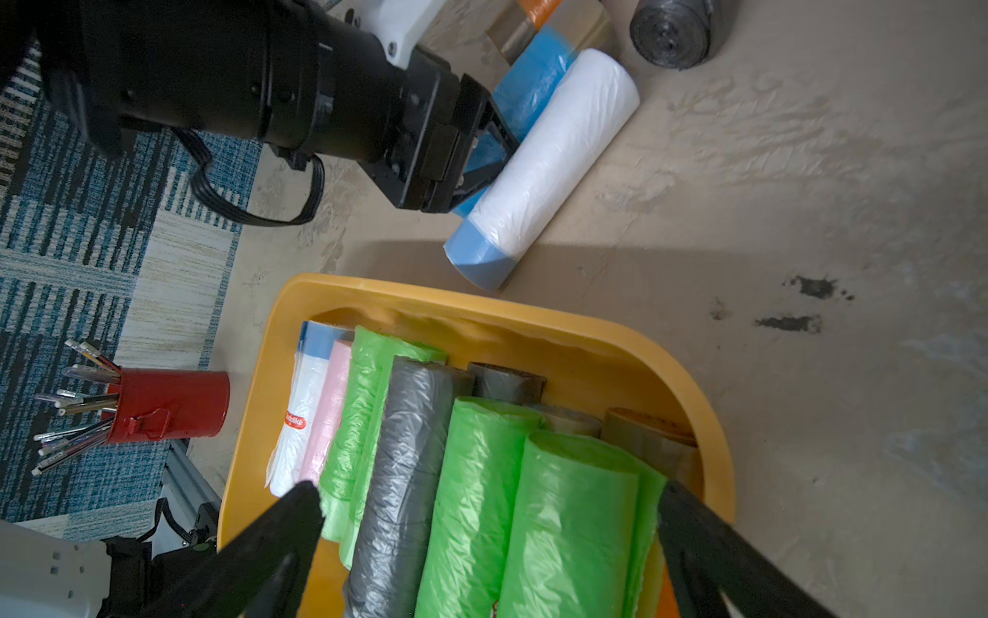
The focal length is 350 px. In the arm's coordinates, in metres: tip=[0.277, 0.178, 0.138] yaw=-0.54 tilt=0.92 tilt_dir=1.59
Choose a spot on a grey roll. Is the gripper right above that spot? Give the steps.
Grey roll: at (427, 384)
Spot straight below the gripper: (551, 483)
Error right in the image ~ -0.068 m
Error up in the image ~ 0.036 m
Image right, in the arm's axes = (cos(yaw), sin(yaw)) = (cos(-0.54), sin(-0.54)) = (0.858, -0.514)
Image up, in the arm's axes = (-sin(yaw), cos(yaw)) = (0.514, 0.858)
Move = error right * image right + error up * image up = -0.068 * (0.858, -0.514) + 0.036 * (0.514, 0.858) = (-0.040, 0.066) m
New position = tip + move = (0.277, 0.178) + (-0.040, 0.066) = (0.237, 0.244) m
Length of the move = sqrt((-0.040)**2 + 0.066**2) = 0.077 m
Lined up (within 0.02 m)? 0.077 >= 0.02, so no
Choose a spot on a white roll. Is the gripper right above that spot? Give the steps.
White roll: at (595, 101)
Spot straight below the gripper: (551, 483)
Error right in the image ~ 0.015 m
Error up in the image ~ 0.186 m
Image right, in the arm's axes = (cos(yaw), sin(yaw)) = (cos(-0.54), sin(-0.54)) = (0.858, -0.514)
Image up, in the arm's axes = (-sin(yaw), cos(yaw)) = (0.514, 0.858)
Move = error right * image right + error up * image up = 0.015 * (0.858, -0.514) + 0.186 * (0.514, 0.858) = (0.108, 0.152) m
New position = tip + move = (0.277, 0.178) + (0.108, 0.152) = (0.385, 0.330) m
Length of the move = sqrt(0.108**2 + 0.152**2) = 0.186 m
Lined up (within 0.02 m)? 0.186 >= 0.02, so no
